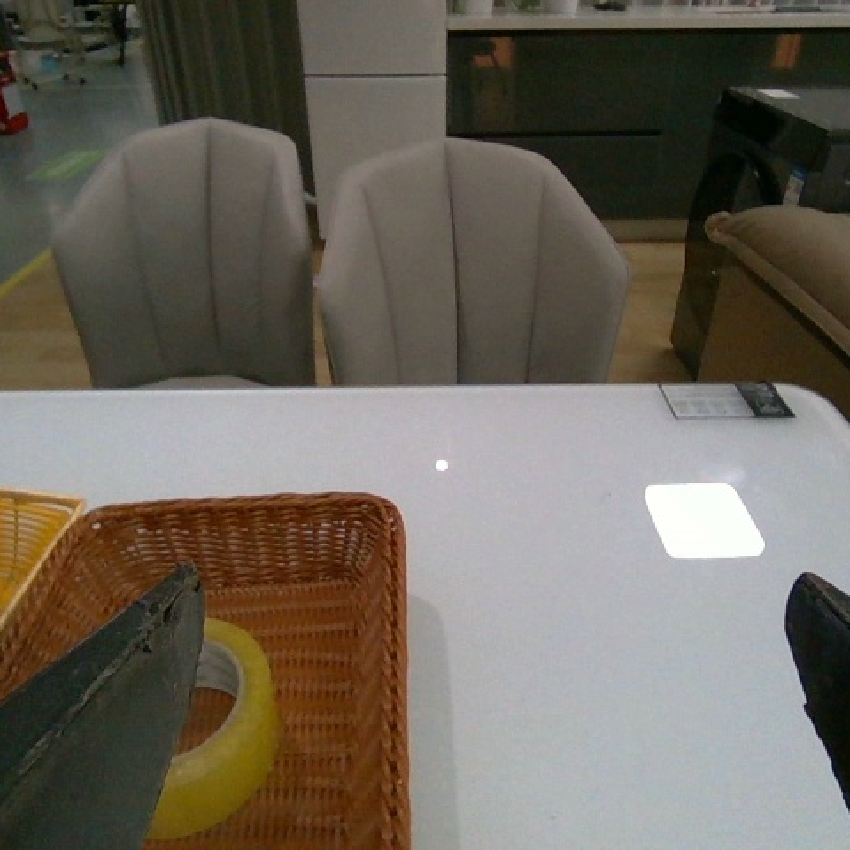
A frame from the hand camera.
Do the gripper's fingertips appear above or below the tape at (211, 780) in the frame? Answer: above
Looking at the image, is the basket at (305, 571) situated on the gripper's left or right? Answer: left
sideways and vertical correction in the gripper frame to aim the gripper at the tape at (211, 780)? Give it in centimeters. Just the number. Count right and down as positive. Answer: [-13, 27]
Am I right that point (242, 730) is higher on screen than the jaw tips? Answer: no
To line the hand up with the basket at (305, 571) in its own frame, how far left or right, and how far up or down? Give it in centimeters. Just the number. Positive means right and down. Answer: [-11, 28]
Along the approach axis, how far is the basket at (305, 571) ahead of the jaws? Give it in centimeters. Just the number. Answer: 33
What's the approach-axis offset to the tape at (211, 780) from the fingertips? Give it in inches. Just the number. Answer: 6
